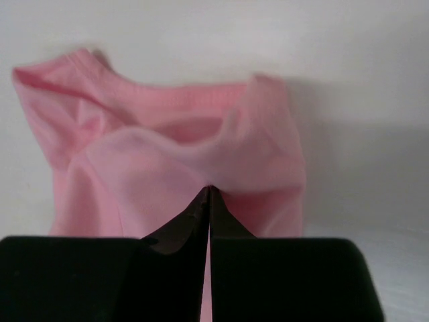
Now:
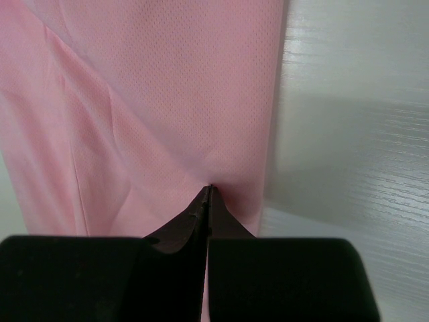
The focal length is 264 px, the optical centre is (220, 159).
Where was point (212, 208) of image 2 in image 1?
on the gripper
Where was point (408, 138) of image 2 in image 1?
out of view
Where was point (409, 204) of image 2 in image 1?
out of view
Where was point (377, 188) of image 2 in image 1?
out of view
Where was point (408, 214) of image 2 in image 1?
out of view
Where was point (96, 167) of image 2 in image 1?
out of view
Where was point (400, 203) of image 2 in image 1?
out of view
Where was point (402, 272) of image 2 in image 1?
out of view
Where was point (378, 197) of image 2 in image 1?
out of view
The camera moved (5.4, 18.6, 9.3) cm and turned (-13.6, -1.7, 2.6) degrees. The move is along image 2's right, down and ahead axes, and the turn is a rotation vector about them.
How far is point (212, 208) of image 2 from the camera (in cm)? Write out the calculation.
Match in image 1: it moves with the camera, so can't triangulate
Estimated depth ≈ 11.1 cm
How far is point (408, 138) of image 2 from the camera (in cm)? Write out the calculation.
Match in image 1: out of view, so can't triangulate
Estimated depth ≈ 10.6 cm
